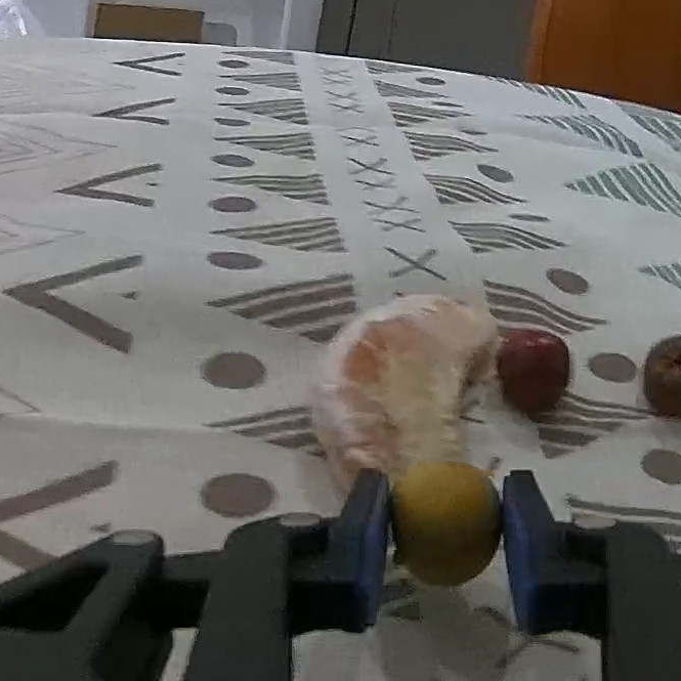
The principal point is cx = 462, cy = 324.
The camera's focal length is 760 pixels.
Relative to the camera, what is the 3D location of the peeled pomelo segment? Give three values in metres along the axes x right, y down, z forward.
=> (-0.013, 0.022, 0.203)
